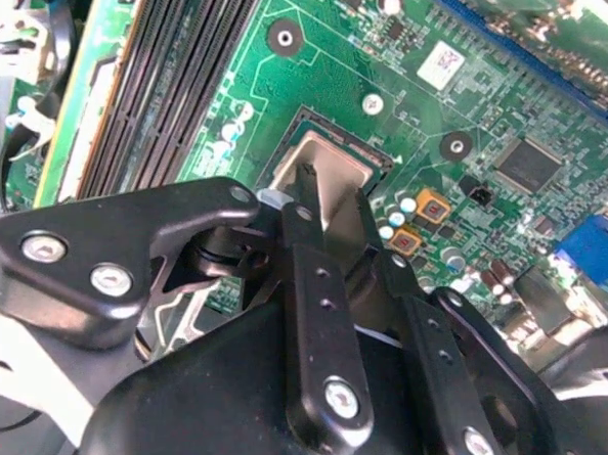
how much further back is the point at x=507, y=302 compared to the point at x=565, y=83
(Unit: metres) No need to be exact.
0.04 meters.
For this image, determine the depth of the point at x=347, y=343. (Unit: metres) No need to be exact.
0.08 meters.
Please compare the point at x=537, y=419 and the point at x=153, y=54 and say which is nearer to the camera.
The point at x=537, y=419.
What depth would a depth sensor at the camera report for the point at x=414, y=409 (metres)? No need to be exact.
0.08 meters.
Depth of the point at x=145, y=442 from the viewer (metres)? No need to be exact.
0.05 meters.
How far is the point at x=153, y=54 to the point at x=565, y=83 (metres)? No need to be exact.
0.14 meters.
